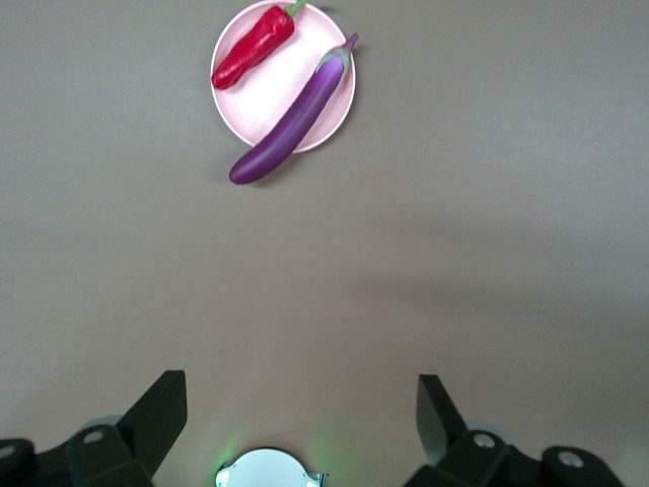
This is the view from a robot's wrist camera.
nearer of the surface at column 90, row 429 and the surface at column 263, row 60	The surface at column 90, row 429
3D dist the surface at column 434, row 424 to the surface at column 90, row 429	4.0 in
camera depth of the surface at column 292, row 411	26.8 in
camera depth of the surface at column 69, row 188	23.4 in
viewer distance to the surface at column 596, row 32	21.2 in
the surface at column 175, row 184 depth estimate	23.3 in
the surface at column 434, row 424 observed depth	4.9 in
